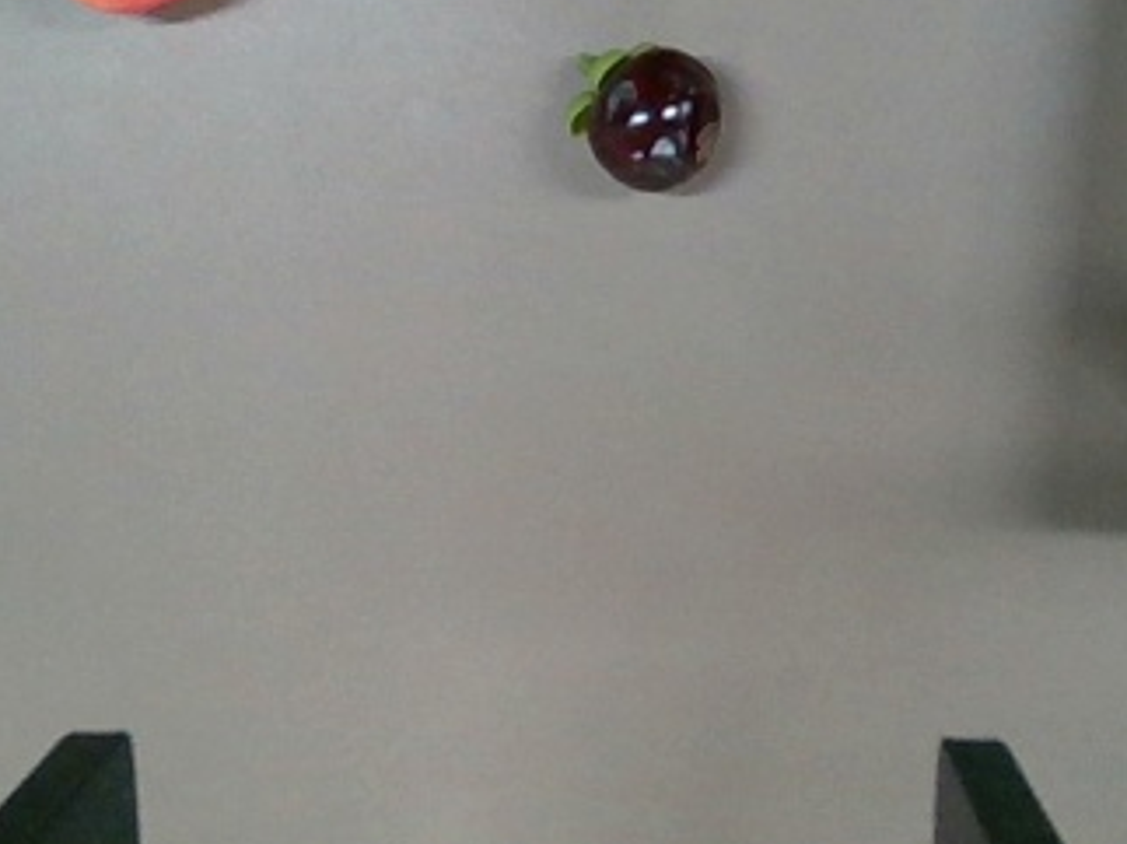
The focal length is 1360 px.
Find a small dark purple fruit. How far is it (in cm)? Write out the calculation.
Position in the image: (645, 113)
Edges: (572, 119), (719, 119)
Size in pixels = 719 - 572 = 147 px
Real size: about 6.4 cm
Distance = focal length * real size / size in pixels = 1360 * 6.4 / 147 = 59.2 cm
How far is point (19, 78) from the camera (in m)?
0.63
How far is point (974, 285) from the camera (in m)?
0.62
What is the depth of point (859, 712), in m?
0.65
